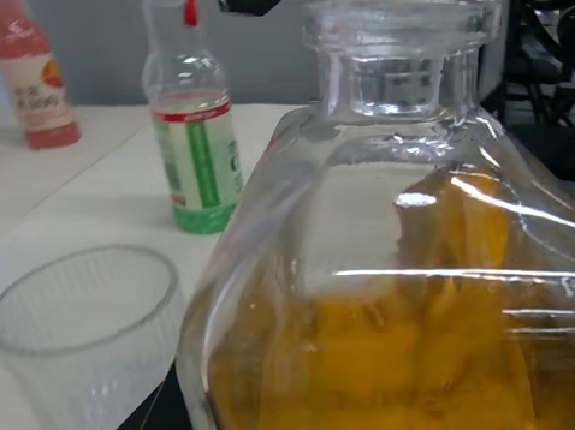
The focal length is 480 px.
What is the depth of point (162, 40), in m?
0.336
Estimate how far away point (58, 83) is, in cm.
56.8
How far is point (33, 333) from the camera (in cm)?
18.4
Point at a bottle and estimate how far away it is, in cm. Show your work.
Pixel: (183, 77)
Edge pixels: (151, 116), (229, 97)
Size in the image = √((229 − 151)² + (116 − 97)²) = 80 px
Real size ≈ 6.0 cm
Distance = focal length × real size / size in the image = 480 × 6.0 / 80 = 36.0 cm
